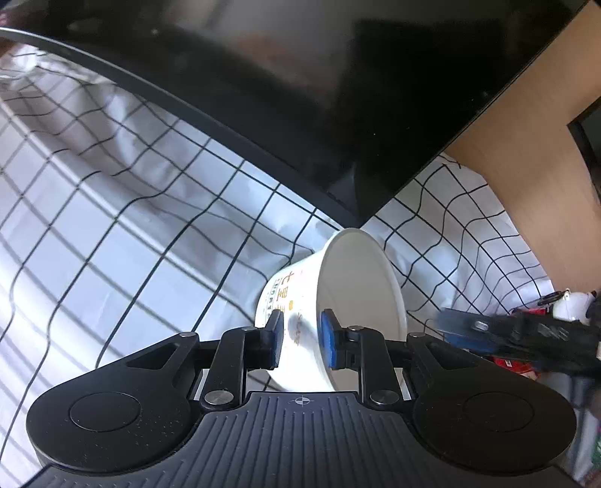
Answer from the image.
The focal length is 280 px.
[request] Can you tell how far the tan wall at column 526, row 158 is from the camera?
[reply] 23.7 centimetres
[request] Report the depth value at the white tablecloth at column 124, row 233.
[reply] 16.8 centimetres
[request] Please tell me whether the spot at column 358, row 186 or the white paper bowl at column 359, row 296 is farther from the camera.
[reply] the spot at column 358, row 186
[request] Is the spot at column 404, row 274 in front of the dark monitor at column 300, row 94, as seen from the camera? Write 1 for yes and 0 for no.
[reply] 0
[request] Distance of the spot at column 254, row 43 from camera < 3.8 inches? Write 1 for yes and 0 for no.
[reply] 0
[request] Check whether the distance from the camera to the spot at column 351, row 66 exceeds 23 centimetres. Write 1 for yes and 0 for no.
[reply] 0
